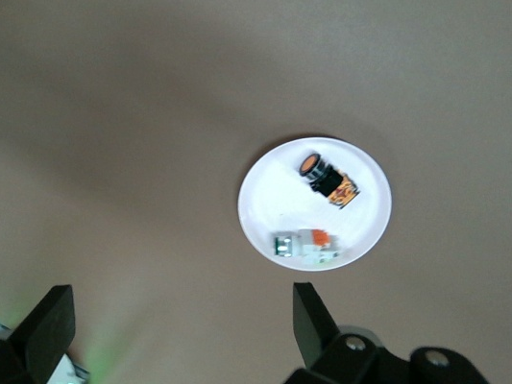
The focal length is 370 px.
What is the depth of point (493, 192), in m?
0.445
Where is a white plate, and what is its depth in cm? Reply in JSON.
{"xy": [277, 202], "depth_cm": 48.2}
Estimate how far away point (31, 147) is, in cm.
51.1
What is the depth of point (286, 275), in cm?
52.2
